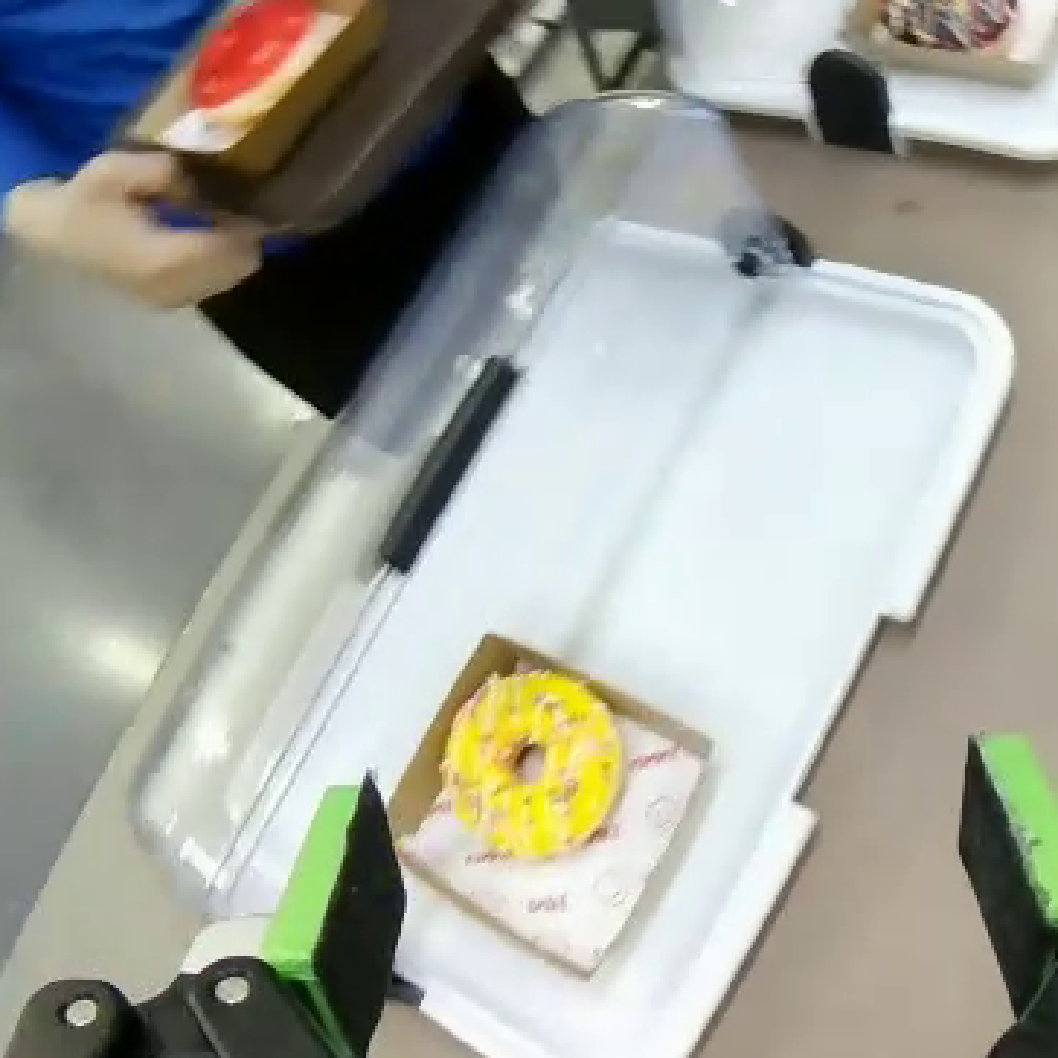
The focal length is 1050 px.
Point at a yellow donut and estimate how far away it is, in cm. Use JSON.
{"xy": [536, 751], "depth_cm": 51.9}
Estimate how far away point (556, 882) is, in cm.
48.8
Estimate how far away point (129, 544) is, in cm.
206.1
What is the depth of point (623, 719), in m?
0.518
